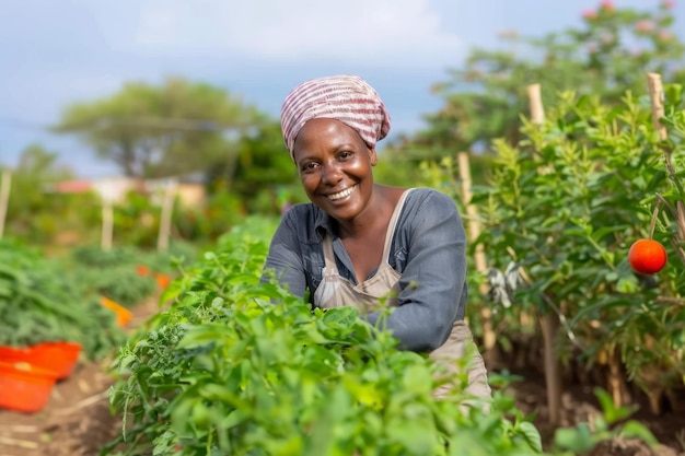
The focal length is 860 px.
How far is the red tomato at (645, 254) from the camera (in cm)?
229.9
